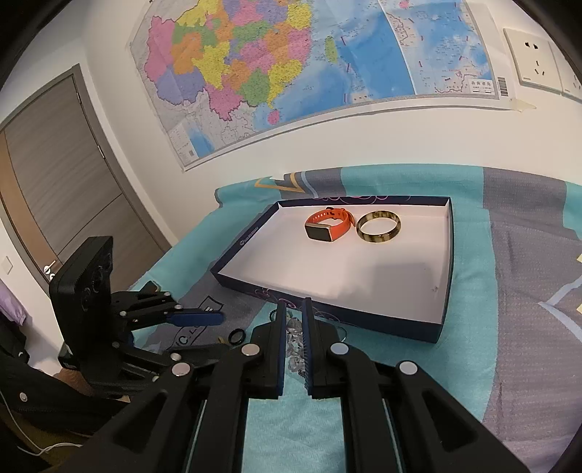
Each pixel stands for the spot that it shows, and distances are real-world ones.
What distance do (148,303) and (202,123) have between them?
530 mm

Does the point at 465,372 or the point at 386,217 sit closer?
the point at 465,372

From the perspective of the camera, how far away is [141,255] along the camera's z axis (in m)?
1.257

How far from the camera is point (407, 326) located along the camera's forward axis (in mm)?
150

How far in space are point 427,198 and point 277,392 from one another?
0.934ft

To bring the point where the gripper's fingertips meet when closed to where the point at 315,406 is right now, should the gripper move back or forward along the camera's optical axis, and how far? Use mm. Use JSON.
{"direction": "forward", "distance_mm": 20}

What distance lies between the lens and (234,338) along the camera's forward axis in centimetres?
23.9

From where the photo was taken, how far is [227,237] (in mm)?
456

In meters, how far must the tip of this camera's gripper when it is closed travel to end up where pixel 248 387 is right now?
0.065

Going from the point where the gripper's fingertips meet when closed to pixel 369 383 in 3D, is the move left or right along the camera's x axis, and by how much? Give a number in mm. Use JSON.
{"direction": "right", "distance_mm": 23}

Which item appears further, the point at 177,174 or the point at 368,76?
the point at 177,174

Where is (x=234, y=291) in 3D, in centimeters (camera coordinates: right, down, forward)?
(-8.2, 5.6, 30.6)

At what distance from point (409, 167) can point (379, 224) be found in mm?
121

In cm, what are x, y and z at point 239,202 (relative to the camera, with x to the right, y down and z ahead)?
(-15.0, -14.1, 60.7)

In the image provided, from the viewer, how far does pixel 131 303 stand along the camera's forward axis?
0.182m

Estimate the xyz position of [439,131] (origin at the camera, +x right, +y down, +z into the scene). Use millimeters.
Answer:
(221, -180, 245)

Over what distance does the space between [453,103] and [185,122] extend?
0.683 m

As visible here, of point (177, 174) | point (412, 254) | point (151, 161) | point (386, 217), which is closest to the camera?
point (412, 254)

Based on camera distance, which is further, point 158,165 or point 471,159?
point 158,165

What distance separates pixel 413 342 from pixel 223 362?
15.9 cm

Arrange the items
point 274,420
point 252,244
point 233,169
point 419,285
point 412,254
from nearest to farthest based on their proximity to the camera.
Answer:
point 274,420 → point 419,285 → point 412,254 → point 252,244 → point 233,169

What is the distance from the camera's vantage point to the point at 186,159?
681 millimetres

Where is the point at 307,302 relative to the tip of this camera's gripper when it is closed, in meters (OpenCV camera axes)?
(0.007, -0.010, -0.015)

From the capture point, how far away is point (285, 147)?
43.8 centimetres

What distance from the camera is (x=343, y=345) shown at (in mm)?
79

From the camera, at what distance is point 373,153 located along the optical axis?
340 millimetres

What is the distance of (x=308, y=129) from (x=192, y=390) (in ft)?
1.407
